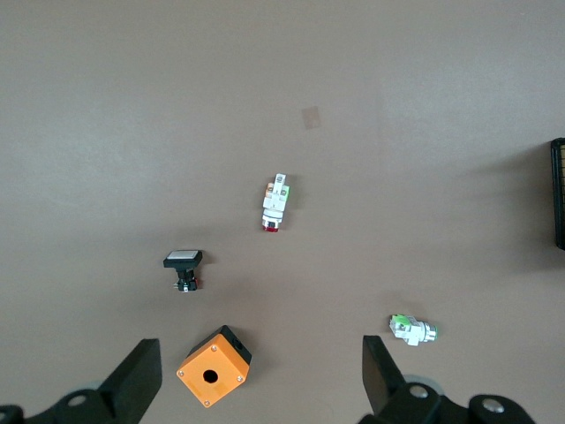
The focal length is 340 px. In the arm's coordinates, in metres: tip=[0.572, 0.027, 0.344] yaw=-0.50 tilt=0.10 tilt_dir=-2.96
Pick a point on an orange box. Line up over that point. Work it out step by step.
Orange box: at (214, 368)
Going straight down, the gripper lands at: (296, 222)
Offset right in the picture ≈ -0.116 m
Offset up in the picture ≈ -0.199 m
Picture right, in the arm's axes = (cos(yaw), sin(yaw)) = (cos(-0.50), sin(-0.50)) = (0.878, -0.479)
Picture up, in the arm's axes = (-sin(yaw), cos(yaw)) = (0.479, 0.878)
Move = offset right × picture right + offset up × picture up = -0.116 × (0.878, -0.479) + (-0.199) × (0.479, 0.878) = (-0.197, -0.119) m
Target = tip + move = (0.572, 0.027) + (-0.197, -0.119) = (0.375, -0.092) m
Distance to move = √((-0.197)² + (-0.119)²) = 0.230 m
Lined up already (within 0.02 m)? 0.230 ≥ 0.02, so no
